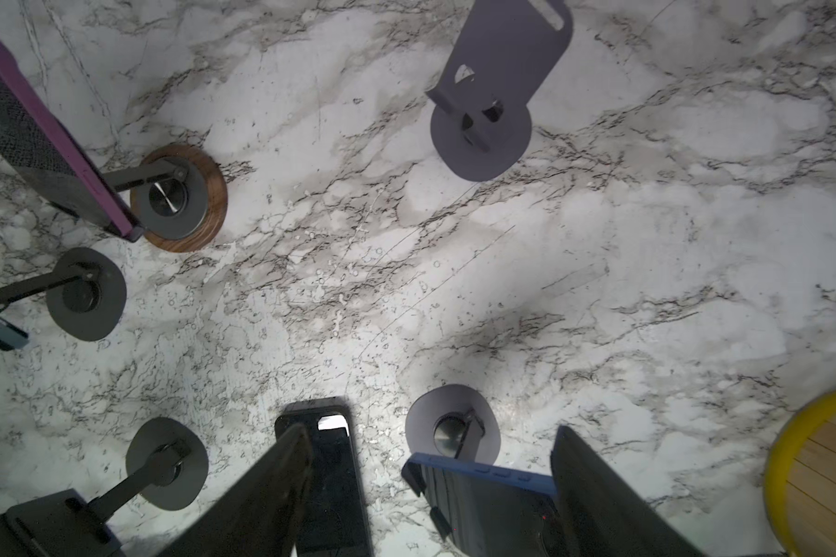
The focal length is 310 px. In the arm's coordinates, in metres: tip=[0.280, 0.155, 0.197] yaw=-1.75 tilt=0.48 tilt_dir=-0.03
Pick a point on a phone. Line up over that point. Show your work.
Phone: pixel (332, 532)
Where the gripper would land: (452, 334)
Gap right in the image: about -0.108 m
Gap up in the image: about -0.173 m
Image right, in the arm's axes = (cos(yaw), sin(yaw)) = (cos(-1.75), sin(-1.75)) = (-0.178, -0.984)
Image up, in the arm's axes = (-sin(yaw), cos(yaw)) = (0.984, -0.178)
Move = gap right * image right + gap up * image up = -0.108 * (-0.178, -0.984) + (-0.173) * (0.984, -0.178) = (-0.151, 0.137) m
Target = tip + move = (0.280, 0.155) + (-0.151, 0.137) = (0.129, 0.292) m
Distance to move = sqrt((-0.151)^2 + 0.137^2) = 0.204 m
Lined up already (within 0.02 m)? 0.204 >= 0.02, so no
